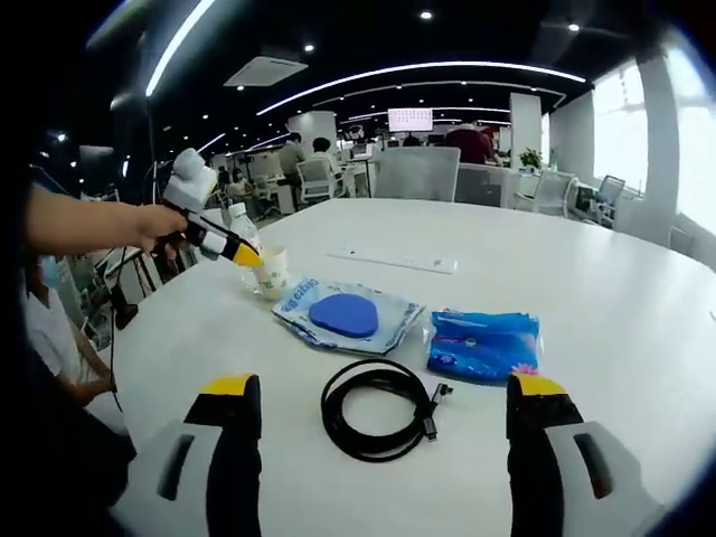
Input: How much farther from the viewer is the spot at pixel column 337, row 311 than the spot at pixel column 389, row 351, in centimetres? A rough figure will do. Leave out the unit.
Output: 6
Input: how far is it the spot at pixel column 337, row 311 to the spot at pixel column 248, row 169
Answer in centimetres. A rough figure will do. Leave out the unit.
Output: 579
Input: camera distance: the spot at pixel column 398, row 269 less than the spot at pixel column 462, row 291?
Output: No.
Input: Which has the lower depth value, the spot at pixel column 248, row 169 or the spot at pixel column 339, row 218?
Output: spot at pixel column 339, row 218
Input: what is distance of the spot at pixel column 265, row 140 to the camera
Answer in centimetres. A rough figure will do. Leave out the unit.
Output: 501
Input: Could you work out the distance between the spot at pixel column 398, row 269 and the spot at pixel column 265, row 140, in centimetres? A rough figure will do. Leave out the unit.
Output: 640
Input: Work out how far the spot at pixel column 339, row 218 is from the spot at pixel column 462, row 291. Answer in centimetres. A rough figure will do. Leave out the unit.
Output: 59
